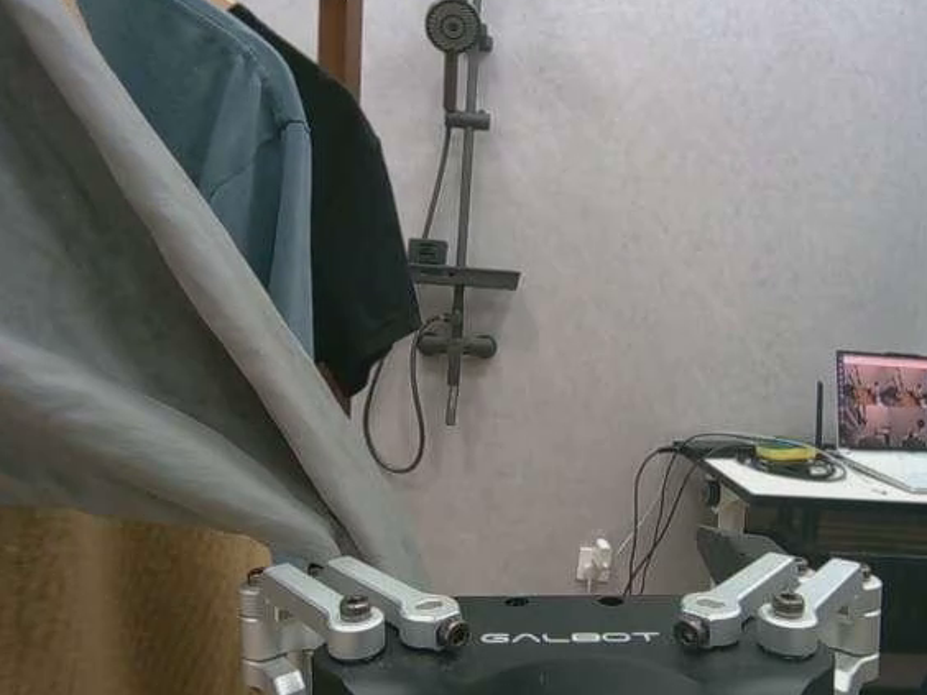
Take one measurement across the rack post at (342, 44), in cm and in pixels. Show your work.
Actual size ≈ 5.1 cm
Edge pixels: (318, 44), (362, 44)
Size in the image = 362 − 318 = 44 px
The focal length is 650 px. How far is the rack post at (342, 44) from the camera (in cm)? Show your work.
Depth = focal length × actual size / size in the image = 650 × 5.1 / 44 = 75.3 cm
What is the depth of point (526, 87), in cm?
151.8
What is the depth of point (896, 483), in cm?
124.3
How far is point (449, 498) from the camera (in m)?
1.631
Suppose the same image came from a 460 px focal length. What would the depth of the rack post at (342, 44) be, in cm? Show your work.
Depth = focal length × actual size / size in the image = 460 × 5.1 / 44 = 53.3 cm
